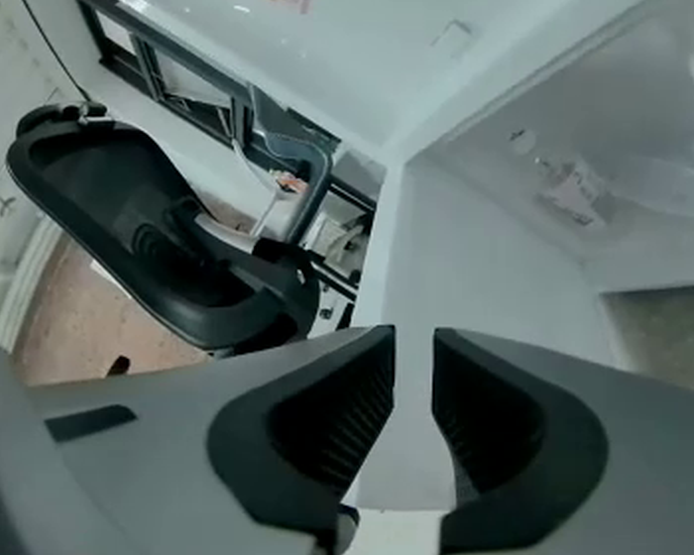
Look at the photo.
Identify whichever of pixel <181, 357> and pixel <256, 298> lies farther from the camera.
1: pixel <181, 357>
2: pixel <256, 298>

1

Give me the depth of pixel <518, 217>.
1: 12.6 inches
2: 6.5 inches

1

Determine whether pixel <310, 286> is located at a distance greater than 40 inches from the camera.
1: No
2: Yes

1

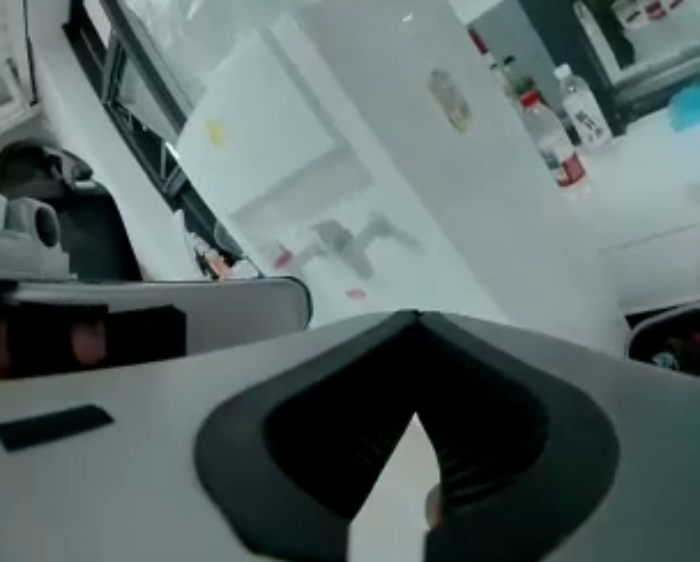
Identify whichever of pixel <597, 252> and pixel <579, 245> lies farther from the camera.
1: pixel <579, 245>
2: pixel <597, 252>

2

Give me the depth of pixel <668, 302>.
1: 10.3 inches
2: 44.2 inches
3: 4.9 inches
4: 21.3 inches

4

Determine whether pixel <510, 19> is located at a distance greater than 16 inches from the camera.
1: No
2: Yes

2

